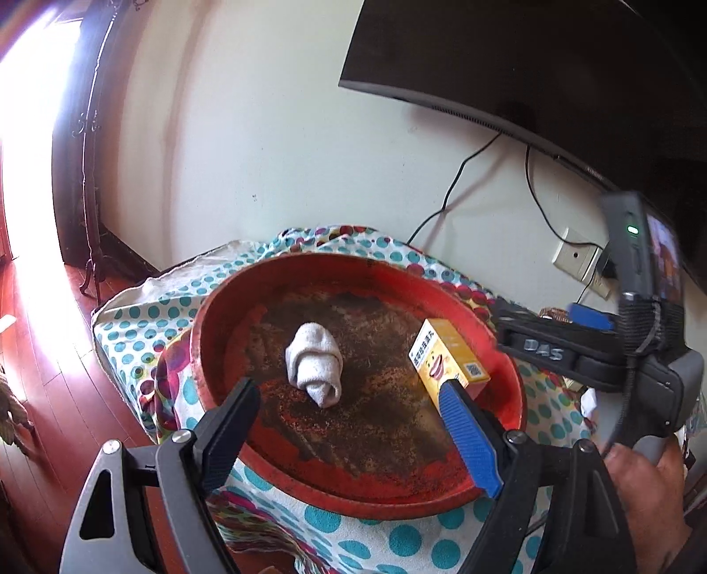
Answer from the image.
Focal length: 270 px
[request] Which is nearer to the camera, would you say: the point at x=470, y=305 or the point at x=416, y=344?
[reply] point at x=416, y=344
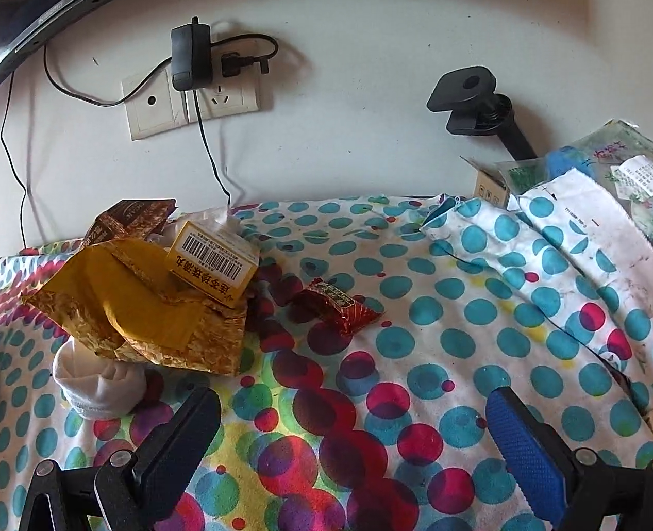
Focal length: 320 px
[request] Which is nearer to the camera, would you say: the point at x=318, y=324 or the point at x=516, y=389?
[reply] point at x=516, y=389
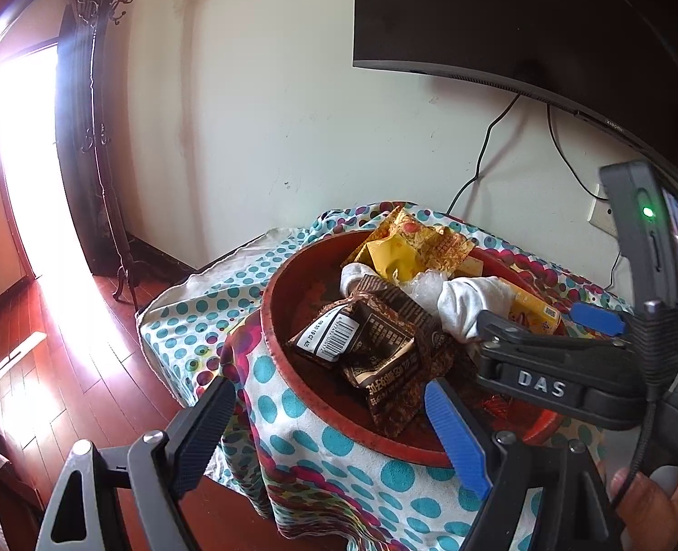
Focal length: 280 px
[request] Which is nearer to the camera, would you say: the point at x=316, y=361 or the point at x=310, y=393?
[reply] point at x=310, y=393
